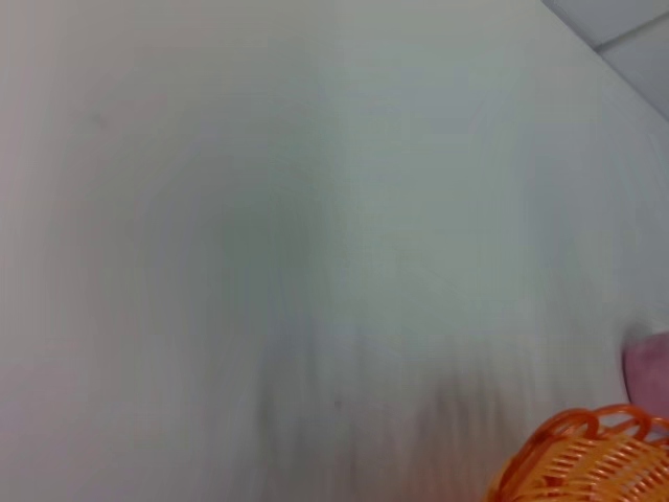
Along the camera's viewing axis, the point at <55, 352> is 5.7 in out.
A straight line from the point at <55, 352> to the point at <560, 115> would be 14.1 in long.
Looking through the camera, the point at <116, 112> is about 6.9 in away.
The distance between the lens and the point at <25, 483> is 5.3 in.
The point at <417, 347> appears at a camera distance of 9.5 in.
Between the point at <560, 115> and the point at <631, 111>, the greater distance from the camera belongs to the point at <631, 111>.
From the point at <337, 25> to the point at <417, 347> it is 5.3 in.
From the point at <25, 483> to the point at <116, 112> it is 3.8 in.
